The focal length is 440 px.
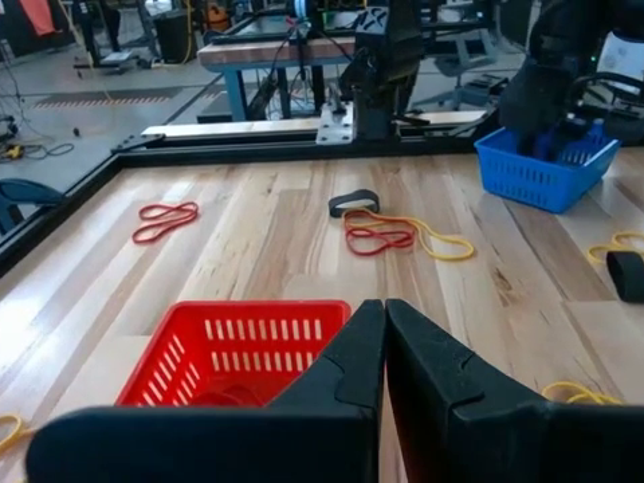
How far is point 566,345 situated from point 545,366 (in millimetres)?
28

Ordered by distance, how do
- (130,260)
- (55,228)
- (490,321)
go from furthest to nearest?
(55,228) → (130,260) → (490,321)

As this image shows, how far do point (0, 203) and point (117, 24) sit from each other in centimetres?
584.1

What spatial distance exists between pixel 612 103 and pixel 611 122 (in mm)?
22

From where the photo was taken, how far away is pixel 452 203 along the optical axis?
47.0cm

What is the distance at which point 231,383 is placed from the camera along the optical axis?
287mm

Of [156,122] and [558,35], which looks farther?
[156,122]

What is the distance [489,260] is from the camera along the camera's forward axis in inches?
14.87

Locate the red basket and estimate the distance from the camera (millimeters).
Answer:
(238, 352), 284 millimeters

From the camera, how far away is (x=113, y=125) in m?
3.69

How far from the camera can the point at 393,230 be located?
435 mm

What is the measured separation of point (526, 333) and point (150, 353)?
0.25 meters

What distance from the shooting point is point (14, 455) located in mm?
264

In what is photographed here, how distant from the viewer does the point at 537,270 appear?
0.36m

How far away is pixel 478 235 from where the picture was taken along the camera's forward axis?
1.360ft

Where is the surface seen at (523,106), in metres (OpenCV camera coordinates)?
(0.195, -0.130, 0.408)

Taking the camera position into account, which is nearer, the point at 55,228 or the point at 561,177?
the point at 561,177

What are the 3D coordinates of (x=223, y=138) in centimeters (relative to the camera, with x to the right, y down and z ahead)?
(-14.6, -15.3, 66.1)
